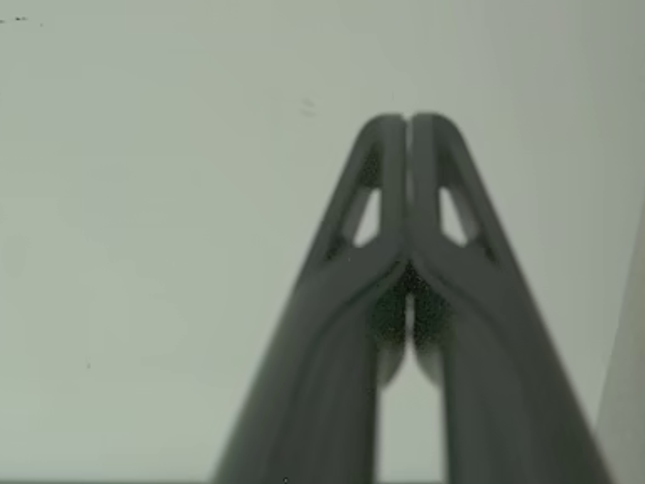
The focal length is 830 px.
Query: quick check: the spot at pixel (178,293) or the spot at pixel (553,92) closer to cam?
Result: The spot at pixel (553,92)
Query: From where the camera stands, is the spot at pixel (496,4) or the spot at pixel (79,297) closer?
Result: The spot at pixel (496,4)
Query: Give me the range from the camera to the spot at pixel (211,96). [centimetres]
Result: 66.8 centimetres
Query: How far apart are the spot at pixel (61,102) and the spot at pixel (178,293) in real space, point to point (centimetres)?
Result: 22.0 centimetres
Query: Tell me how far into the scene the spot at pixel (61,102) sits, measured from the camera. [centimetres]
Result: 68.1 centimetres
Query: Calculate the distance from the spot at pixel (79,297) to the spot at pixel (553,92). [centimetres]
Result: 48.7 centimetres
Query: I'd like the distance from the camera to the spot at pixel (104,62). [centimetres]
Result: 65.4 centimetres
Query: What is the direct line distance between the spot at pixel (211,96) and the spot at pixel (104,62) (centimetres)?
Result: 8.8 centimetres
